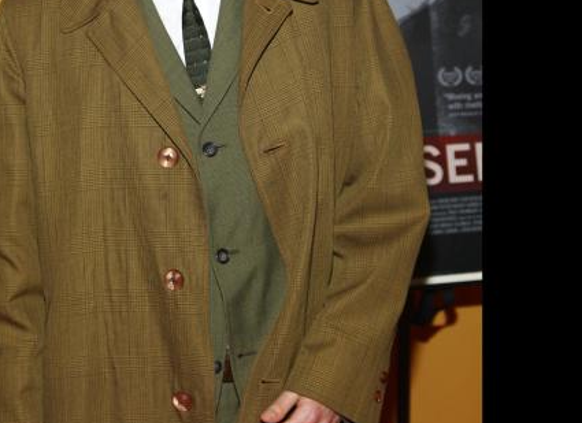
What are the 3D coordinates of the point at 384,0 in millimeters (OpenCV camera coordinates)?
(142, -323, 1652)

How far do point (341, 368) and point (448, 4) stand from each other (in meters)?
1.31

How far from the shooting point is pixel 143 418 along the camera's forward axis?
154cm

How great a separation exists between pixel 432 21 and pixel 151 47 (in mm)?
1205

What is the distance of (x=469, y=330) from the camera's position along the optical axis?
3.06 meters

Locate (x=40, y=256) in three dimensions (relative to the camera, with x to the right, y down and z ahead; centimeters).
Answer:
(-37, 7, 157)

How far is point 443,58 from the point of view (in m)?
2.57

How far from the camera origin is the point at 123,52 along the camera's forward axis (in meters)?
1.51

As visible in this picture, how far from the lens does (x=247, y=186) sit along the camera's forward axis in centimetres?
153

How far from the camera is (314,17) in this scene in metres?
1.57

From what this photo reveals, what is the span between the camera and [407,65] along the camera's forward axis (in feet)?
5.34

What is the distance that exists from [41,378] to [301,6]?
26.3 inches

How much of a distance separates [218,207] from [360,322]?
10.1 inches

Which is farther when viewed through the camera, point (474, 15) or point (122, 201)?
point (474, 15)

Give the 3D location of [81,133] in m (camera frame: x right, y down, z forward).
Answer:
(-0.30, -0.11, 1.52)

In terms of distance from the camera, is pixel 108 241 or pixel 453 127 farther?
pixel 453 127

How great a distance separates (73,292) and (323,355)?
37 centimetres

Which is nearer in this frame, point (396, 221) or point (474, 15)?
point (396, 221)

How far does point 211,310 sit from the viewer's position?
5.01 feet

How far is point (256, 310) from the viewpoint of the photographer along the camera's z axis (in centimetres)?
154

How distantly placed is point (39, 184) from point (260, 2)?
1.37 feet
